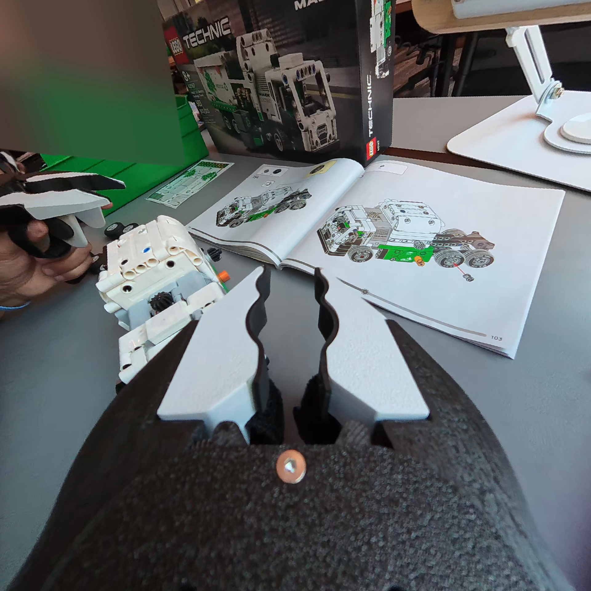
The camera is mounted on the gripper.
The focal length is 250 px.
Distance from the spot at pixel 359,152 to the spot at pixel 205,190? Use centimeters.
approx. 26.1 cm
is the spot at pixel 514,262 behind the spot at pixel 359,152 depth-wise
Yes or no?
no
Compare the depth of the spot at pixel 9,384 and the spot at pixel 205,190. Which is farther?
the spot at pixel 205,190
